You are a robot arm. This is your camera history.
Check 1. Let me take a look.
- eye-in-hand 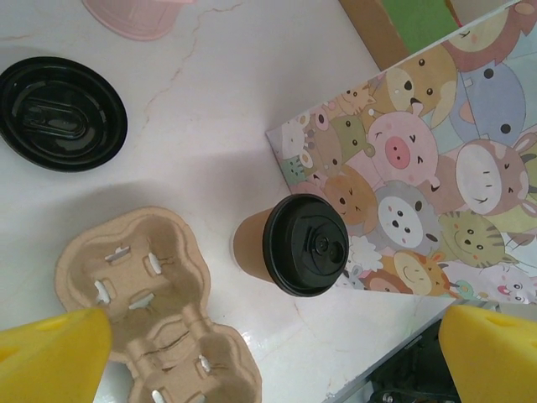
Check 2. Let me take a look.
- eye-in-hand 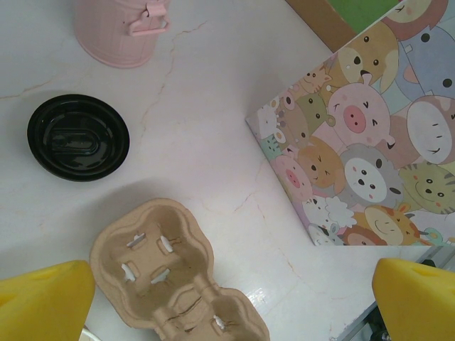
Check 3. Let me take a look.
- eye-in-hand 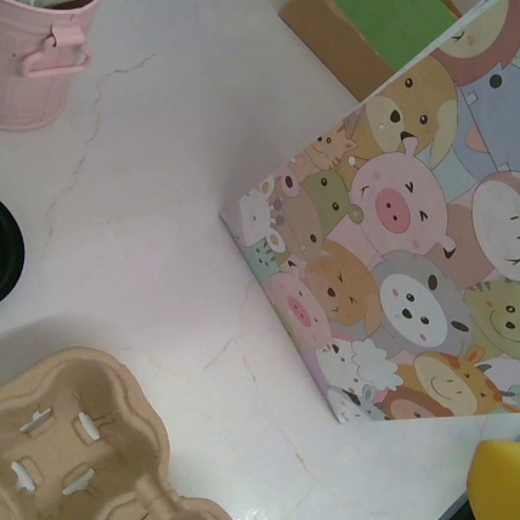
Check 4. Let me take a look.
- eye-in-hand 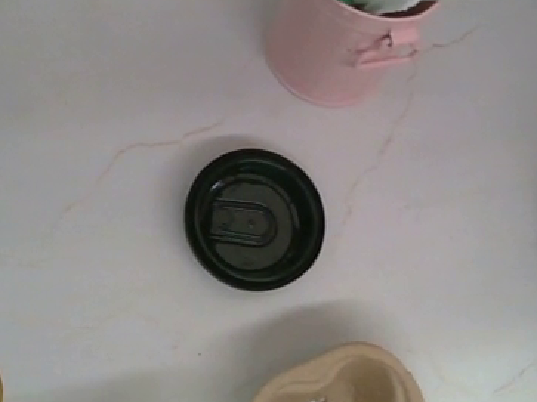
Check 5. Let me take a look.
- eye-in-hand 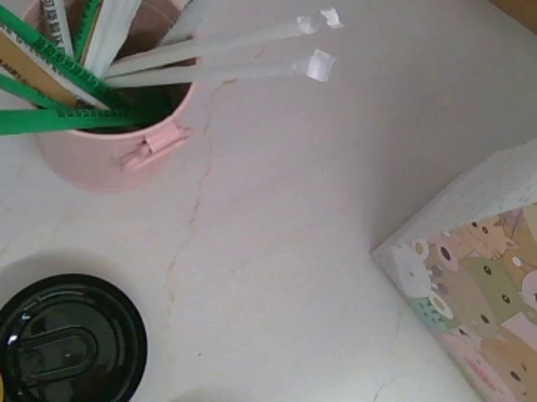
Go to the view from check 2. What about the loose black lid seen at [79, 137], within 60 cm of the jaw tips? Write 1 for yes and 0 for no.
1
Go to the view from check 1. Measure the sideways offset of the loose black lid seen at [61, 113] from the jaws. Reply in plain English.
Probably 17.0 cm left.
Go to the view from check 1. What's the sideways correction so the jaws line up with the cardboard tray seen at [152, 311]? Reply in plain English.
About 9.9 cm left.
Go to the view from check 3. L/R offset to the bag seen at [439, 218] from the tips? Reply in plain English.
Estimate: 11.6 cm right.
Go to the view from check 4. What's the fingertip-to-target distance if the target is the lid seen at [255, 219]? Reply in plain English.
Looks like 28.3 cm.
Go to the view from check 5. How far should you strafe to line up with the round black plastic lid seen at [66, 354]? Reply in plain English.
13.0 cm left, roughly.
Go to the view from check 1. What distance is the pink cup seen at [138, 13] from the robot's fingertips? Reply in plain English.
About 29.3 cm.
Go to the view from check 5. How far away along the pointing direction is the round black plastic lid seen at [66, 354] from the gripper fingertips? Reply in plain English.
18.8 cm ahead.
